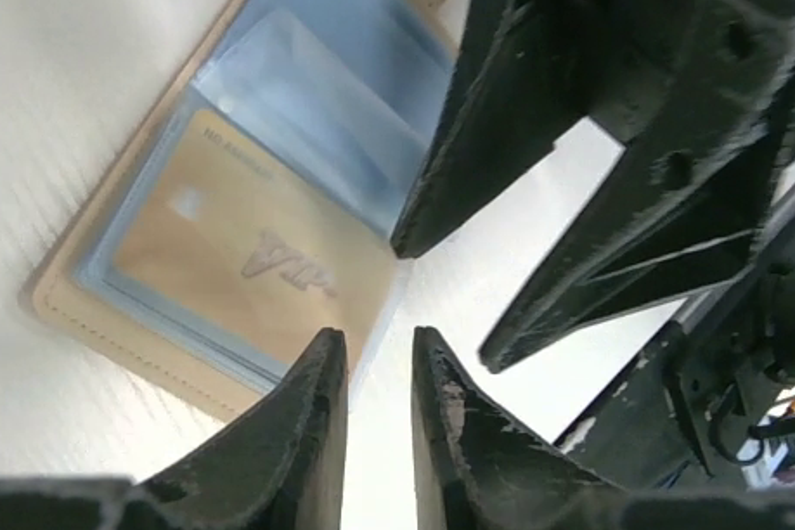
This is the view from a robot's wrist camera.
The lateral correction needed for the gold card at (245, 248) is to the left.
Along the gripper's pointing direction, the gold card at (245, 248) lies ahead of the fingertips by 6.2 centimetres.
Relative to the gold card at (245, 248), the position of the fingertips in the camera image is lower.
